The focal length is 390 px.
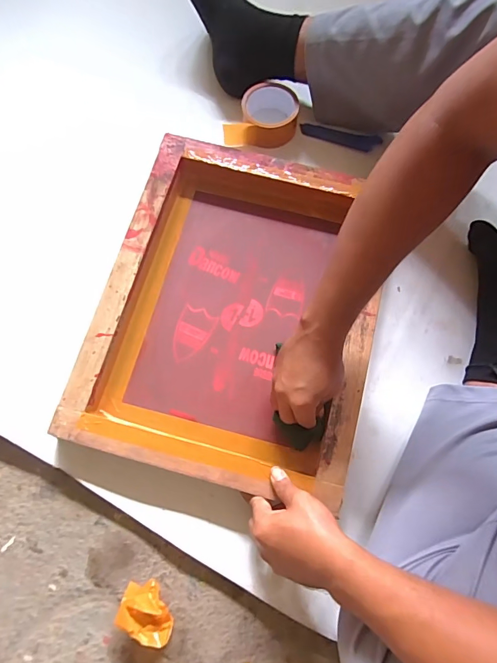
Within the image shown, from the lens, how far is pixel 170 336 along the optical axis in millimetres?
562

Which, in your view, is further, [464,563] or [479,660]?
[464,563]

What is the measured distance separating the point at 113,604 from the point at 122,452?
0.613ft

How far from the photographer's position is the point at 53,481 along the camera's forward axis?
1.710 feet

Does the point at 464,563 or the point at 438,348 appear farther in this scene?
the point at 438,348

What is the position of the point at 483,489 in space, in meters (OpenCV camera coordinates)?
(0.251, 0.169, 0.420)

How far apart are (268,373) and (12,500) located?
378 mm

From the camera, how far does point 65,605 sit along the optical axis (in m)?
0.487

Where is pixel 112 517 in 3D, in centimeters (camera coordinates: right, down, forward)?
(-17.8, 24.2, 51.2)

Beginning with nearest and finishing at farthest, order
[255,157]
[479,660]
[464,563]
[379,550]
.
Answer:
[479,660] < [464,563] < [379,550] < [255,157]

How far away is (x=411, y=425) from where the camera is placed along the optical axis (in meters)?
0.548

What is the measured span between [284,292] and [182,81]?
1.336 feet

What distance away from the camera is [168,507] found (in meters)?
0.508

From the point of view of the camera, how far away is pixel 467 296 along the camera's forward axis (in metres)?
0.582

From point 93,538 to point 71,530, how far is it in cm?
3.0

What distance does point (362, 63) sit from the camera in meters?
0.562

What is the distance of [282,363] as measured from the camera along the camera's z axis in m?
0.482

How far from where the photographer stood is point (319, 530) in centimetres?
39.8

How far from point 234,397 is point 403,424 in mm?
238

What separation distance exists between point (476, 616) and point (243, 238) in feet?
1.661

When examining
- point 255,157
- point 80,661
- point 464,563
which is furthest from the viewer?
point 255,157

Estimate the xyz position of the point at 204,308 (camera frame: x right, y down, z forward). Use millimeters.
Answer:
(-65, -34, 577)
